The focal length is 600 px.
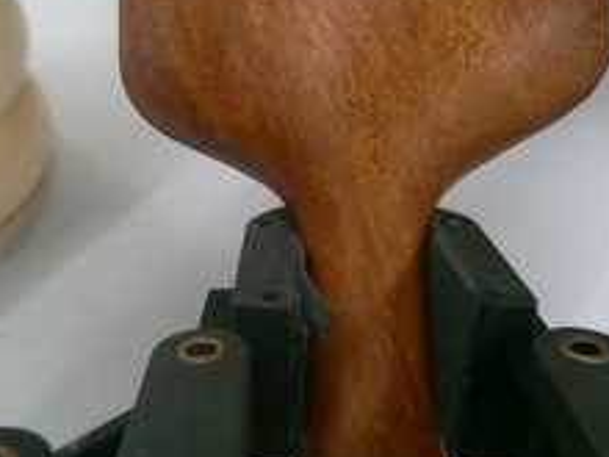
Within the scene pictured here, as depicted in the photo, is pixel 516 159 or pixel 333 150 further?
pixel 516 159

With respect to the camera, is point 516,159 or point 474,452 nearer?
point 474,452

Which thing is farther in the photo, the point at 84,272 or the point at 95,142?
the point at 95,142

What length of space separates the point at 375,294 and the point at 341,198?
1.6 cm

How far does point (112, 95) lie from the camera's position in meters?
0.246

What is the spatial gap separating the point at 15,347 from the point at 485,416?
137 mm

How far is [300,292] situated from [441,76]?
0.132 ft

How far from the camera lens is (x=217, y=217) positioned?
205 mm

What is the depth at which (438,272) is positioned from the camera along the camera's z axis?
0.287 feet

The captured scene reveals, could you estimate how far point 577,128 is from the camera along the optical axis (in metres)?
0.258

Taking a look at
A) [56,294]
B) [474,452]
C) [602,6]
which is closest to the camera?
[474,452]

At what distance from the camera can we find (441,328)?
0.280 feet

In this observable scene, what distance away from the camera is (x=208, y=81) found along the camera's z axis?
3.53 inches

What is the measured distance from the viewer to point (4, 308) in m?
0.174

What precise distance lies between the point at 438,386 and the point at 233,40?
0.058 metres

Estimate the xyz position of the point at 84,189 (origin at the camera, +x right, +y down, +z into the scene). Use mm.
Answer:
(-77, -13, 209)

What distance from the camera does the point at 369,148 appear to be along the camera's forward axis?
92mm

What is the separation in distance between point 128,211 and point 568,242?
6.03 inches

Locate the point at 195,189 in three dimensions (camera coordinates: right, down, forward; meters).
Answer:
(-0.039, -0.014, 0.213)

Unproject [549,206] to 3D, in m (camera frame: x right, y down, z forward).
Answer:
(0.090, -0.008, 0.223)

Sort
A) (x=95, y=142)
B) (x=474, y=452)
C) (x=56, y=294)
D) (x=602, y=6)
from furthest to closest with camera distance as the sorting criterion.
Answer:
(x=95, y=142) > (x=56, y=294) > (x=602, y=6) > (x=474, y=452)

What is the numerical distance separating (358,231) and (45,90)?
7.89 inches

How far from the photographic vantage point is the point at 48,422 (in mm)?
151
